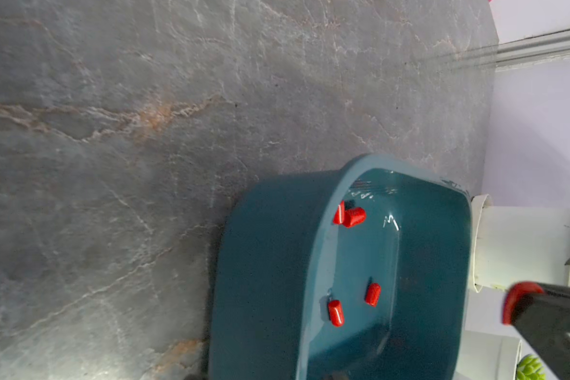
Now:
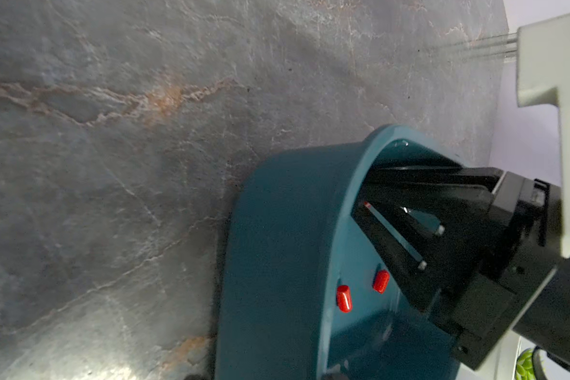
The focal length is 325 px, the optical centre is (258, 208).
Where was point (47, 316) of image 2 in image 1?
[45, 319]
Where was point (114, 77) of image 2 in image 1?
[108, 97]
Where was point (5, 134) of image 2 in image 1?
[7, 151]
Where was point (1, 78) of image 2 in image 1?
[4, 101]
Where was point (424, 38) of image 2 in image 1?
[410, 51]
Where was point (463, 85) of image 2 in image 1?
[453, 95]
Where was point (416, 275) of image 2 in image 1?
moved
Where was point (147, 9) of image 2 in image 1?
[139, 34]
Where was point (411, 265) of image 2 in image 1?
moved
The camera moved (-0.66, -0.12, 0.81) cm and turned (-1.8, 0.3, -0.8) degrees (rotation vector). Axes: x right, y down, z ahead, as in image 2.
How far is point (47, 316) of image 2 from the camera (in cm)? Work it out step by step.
Same point in image 1: (45, 319)
Lens distortion: small, but non-square pixels can throw off triangulation
Estimated depth ≈ 10.2 cm
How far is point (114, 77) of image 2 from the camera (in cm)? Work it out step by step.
Same point in image 1: (108, 97)
Lens distortion: small, but non-square pixels can throw off triangulation
Estimated depth ≈ 10.9 cm
